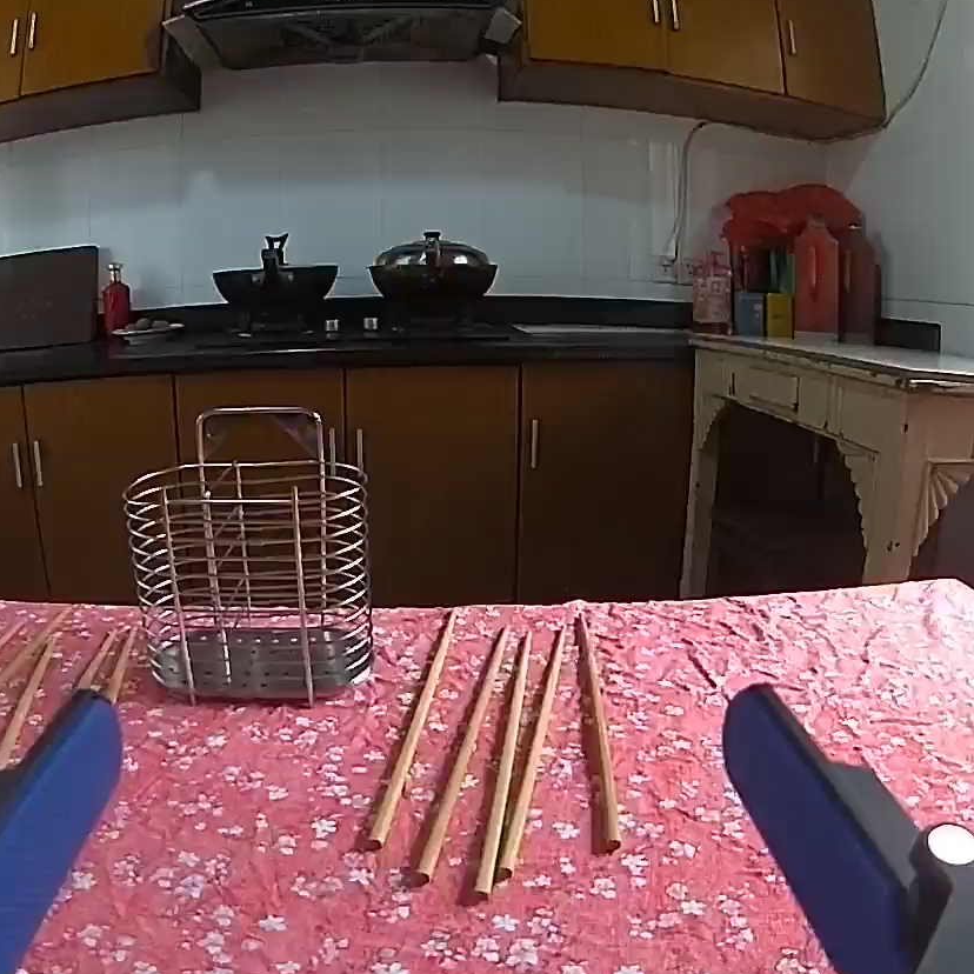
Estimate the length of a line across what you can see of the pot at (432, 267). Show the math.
Real size ≈ 31.0 cm
Edges: (369, 267), (496, 267)
Size in the image = 496 - 369 = 127 px
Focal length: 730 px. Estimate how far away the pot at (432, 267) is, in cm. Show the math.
Distance = focal length · real size / size in the image = 730 · 31.0 / 127 = 178.2 cm
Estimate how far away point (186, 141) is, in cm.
187.3
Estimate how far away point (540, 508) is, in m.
1.63
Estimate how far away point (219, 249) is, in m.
1.96
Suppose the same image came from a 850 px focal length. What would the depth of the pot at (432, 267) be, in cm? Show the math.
Distance = focal length · real size / size in the image = 850 · 31.0 / 127 = 207.5 cm
